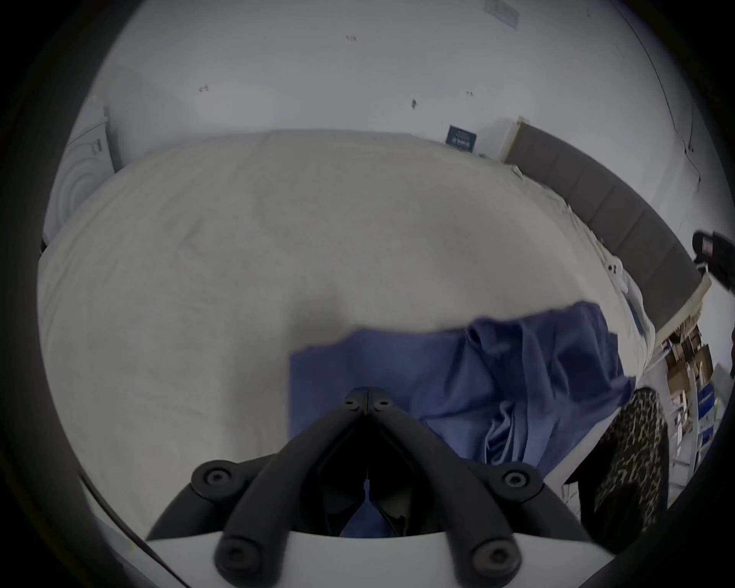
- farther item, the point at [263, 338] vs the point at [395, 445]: The point at [263, 338].
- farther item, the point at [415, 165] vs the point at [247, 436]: The point at [415, 165].
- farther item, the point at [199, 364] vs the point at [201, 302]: The point at [201, 302].
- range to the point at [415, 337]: 7 inches.
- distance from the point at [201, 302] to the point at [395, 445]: 7 inches.
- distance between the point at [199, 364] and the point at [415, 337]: 7 inches.
